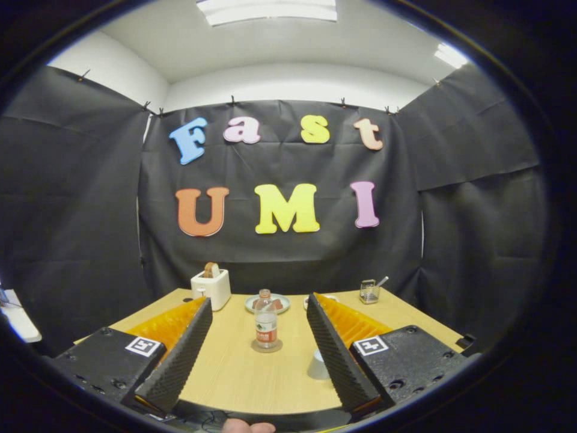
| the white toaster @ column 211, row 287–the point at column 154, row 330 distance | 68.4 centimeters |
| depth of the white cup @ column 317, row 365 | 27.9 centimeters |
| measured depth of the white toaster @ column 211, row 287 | 67.4 centimeters |
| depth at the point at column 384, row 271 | 107.4 centimeters |
